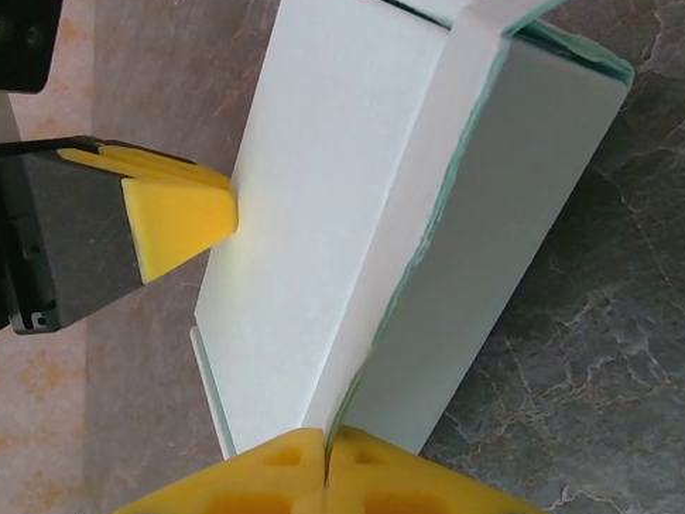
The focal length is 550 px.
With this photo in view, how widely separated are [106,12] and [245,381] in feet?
1.768

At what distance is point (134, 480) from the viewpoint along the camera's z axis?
43.5 cm

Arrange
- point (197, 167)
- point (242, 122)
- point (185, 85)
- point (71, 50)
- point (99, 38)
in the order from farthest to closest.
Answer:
point (71, 50) → point (99, 38) → point (185, 85) → point (242, 122) → point (197, 167)

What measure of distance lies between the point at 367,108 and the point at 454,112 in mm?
42

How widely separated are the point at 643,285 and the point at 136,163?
17.0 centimetres

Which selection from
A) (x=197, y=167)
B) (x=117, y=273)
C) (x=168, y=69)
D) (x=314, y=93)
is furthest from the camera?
(x=168, y=69)

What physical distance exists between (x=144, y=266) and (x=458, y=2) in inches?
5.04

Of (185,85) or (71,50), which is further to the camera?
(71,50)

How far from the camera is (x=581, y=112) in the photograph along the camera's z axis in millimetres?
100

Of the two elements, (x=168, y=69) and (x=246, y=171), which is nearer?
(x=246, y=171)

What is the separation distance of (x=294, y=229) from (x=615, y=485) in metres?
0.098

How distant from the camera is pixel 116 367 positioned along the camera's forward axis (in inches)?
19.26

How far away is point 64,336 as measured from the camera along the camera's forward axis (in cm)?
65.1

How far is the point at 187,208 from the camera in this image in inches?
7.07

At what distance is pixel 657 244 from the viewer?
120 mm

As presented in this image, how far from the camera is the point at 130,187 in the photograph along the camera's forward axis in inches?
6.72

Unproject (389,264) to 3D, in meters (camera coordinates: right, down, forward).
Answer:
(0.007, 0.001, 0.089)

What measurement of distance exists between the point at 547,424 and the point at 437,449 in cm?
4.1

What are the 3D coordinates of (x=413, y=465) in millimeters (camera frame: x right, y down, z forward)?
(10, 29, 77)

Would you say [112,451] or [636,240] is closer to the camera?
[636,240]

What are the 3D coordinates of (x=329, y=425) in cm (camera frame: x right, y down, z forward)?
(-0.2, 2.8, 9.2)

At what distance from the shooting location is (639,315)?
123mm

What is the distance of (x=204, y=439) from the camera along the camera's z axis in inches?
12.68
